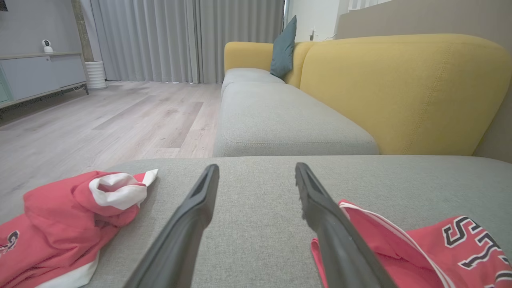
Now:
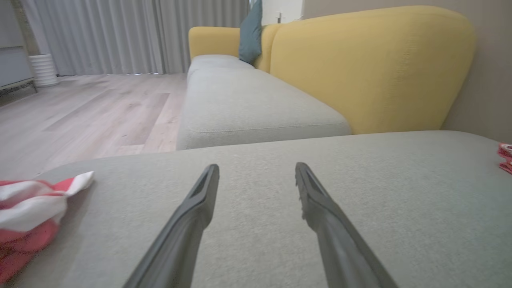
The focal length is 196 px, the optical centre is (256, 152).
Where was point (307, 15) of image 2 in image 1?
[340, 35]
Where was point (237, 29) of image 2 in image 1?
[271, 45]
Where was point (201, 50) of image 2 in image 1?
[235, 63]
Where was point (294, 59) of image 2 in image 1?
[325, 77]
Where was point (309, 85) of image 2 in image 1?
[339, 102]
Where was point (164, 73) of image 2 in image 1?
[198, 82]
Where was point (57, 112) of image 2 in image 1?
[105, 113]
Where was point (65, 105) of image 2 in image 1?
[112, 107]
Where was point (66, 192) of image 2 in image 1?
[144, 183]
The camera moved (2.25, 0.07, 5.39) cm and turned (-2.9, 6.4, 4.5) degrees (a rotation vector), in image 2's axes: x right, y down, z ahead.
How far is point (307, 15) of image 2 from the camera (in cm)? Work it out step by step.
In image 1: (340, 35)
Lens distortion: small
Without the rotation = (340, 35) rotated by (2.9, -6.4, -4.5) degrees = (308, 21)
Disparity in y = 21 - 15 = 6 px, too small to triangulate
Depth by eye: about 151.0 cm
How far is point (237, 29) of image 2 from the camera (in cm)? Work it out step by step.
In image 1: (271, 45)
Lens distortion: small
Without the rotation = (271, 45) rotated by (2.9, -6.4, -4.5) degrees = (240, 32)
Disparity in x = 240 - 237 = 3 px, too small to triangulate
Depth by eye: about 252.1 cm
